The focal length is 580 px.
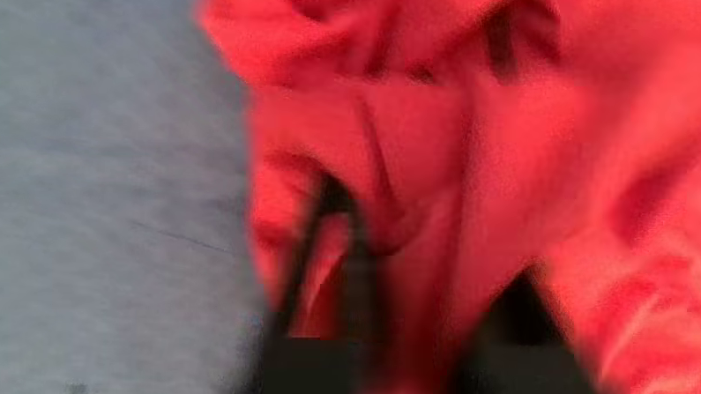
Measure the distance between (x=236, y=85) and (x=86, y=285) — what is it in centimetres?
8.0

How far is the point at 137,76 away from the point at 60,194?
44 millimetres

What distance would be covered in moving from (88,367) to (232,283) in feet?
0.18

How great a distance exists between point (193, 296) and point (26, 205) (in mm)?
59

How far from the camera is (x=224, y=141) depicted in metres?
0.18

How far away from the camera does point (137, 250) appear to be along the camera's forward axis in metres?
0.18

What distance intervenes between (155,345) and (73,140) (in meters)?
0.07

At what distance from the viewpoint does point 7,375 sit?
0.627 ft

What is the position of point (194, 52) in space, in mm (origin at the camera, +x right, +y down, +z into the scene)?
(-48, -45, 176)

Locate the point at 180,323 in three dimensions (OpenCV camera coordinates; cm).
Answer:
(-5.7, 4.2, 19.1)

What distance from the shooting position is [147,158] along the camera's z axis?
0.18 m

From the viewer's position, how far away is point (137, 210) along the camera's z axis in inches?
7.13

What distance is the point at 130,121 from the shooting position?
176 mm

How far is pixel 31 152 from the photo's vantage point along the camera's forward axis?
17.5cm

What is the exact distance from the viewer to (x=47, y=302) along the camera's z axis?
7.26 inches

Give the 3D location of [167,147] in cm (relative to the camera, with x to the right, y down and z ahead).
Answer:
(-5.7, -1.6, 18.0)

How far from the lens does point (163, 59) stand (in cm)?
17.5

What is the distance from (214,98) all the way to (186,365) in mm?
91
